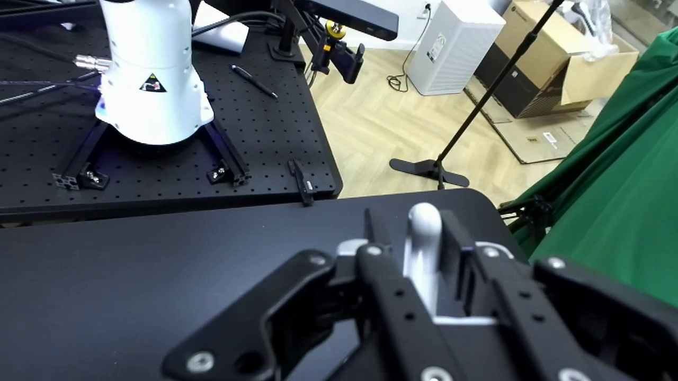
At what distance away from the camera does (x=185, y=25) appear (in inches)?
21.40

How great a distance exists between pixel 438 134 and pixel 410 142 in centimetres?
21.8

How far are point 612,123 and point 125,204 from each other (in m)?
1.314

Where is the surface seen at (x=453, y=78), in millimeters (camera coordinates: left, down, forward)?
(-682, -692, 2352)

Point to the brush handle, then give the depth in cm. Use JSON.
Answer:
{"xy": [424, 219], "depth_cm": 16.1}

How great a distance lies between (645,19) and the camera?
4219 millimetres

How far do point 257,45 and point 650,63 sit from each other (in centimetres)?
106.3

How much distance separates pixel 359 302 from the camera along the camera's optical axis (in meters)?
0.118

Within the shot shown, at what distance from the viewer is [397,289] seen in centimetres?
9.8

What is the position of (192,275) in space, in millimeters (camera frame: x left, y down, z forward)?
(216, 122, 567)

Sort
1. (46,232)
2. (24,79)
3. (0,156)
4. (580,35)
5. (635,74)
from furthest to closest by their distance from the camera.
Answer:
1. (580,35)
2. (635,74)
3. (24,79)
4. (0,156)
5. (46,232)

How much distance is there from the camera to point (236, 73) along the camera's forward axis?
86.8cm

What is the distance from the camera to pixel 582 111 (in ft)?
9.095

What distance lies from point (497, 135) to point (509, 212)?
0.923 m

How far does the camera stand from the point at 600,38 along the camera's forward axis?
2.470 m

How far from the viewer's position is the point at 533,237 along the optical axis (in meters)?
1.501

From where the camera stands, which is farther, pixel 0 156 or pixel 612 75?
pixel 612 75

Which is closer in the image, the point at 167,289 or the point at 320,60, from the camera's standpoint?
the point at 167,289
